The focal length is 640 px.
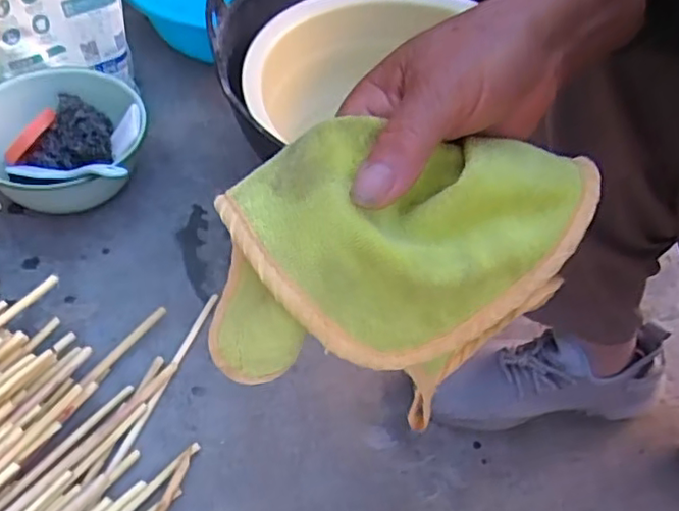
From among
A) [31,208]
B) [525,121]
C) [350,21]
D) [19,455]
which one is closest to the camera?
[525,121]

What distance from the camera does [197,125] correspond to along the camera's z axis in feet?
2.812

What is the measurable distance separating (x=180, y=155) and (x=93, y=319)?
256 mm

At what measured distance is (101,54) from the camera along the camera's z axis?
0.787 metres

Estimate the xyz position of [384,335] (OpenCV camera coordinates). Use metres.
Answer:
(0.017, 0.031, 0.249)

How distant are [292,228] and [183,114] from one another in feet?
2.220

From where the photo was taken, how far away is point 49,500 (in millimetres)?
527

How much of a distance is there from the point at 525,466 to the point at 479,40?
0.466 meters

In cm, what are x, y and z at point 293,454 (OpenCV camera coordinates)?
(-4.4, 18.7, 59.1)

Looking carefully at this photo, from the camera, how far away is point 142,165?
797 millimetres

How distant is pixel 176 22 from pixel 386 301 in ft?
2.352

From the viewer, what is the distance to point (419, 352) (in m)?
0.255

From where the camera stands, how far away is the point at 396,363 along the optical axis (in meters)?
0.256

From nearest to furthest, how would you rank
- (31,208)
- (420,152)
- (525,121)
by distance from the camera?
(420,152), (525,121), (31,208)

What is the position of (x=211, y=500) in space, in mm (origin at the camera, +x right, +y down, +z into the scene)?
(-115, 220, 560)

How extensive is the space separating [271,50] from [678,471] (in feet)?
1.976

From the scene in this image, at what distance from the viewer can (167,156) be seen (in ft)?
2.674

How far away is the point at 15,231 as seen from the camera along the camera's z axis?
71.9 cm

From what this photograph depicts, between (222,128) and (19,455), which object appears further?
(222,128)

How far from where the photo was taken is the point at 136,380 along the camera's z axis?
623 mm

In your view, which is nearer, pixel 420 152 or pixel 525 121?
pixel 420 152

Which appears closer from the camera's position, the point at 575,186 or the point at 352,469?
the point at 575,186

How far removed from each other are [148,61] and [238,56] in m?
0.246
